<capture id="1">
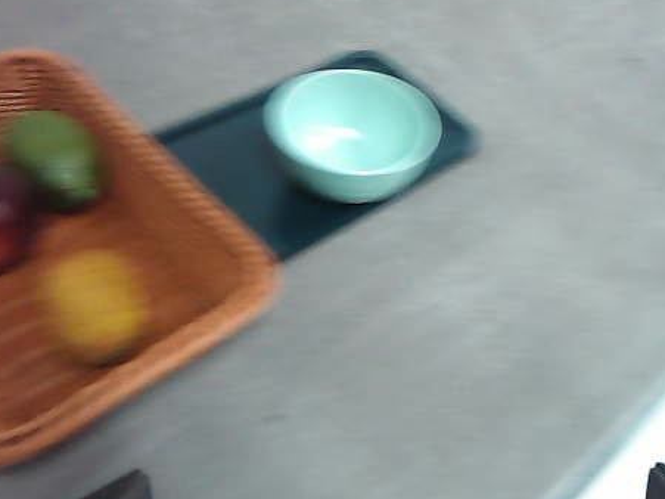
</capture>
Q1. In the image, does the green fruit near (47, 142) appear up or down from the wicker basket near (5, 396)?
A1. up

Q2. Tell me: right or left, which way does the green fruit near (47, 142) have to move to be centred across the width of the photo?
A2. right

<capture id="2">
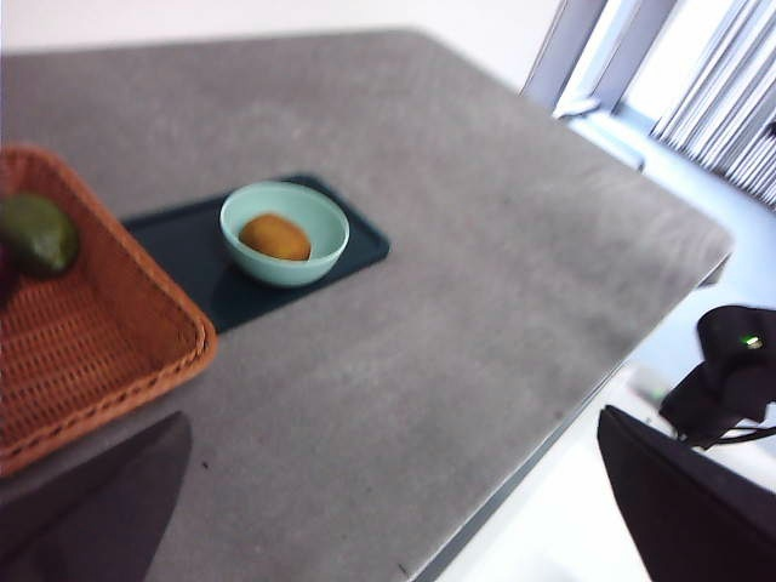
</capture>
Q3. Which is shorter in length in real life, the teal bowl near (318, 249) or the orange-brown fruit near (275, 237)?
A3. orange-brown fruit

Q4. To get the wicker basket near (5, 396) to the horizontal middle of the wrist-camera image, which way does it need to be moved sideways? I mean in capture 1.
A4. right

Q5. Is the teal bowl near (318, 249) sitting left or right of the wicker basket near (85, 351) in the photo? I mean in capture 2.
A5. right

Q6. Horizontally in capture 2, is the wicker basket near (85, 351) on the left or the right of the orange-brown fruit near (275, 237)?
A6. left

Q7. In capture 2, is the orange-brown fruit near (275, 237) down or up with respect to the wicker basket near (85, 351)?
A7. up

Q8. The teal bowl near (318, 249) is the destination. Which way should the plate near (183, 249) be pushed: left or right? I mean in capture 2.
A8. right

